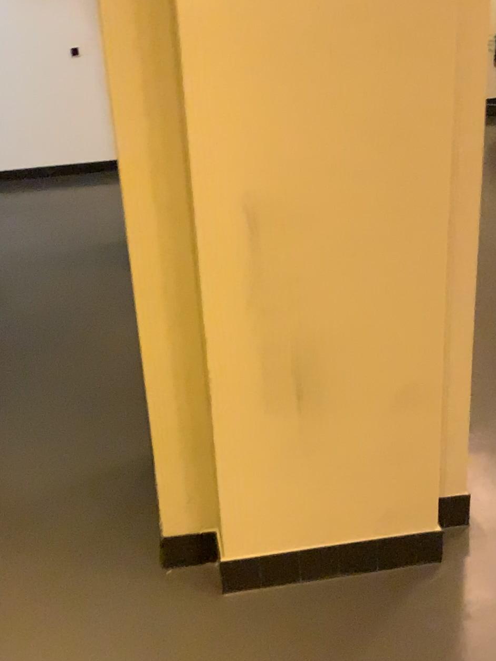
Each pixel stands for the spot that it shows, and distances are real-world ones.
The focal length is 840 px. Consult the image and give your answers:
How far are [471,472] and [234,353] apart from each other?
1.11 m

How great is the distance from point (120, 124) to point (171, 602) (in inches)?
45.5

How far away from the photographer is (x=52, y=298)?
4.20m

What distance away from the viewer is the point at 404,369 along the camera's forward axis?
1.98 m

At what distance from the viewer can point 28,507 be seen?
250 centimetres

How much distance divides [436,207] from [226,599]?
1.06 m

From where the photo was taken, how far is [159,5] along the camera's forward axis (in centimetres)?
170

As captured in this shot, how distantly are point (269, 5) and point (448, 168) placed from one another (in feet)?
1.78

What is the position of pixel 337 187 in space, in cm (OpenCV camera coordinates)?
(18, -30, 176)

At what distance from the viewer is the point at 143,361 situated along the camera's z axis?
2.01m

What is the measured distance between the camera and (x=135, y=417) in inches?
119

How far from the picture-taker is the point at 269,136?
1.70m

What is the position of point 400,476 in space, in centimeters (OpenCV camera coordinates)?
(37, 36, 208)

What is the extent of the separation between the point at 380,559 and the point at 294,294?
769 mm

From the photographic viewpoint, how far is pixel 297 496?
6.64ft

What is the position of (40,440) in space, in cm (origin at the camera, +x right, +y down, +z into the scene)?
(-72, 38, 288)

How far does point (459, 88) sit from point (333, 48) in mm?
367

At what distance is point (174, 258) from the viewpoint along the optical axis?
6.13 feet
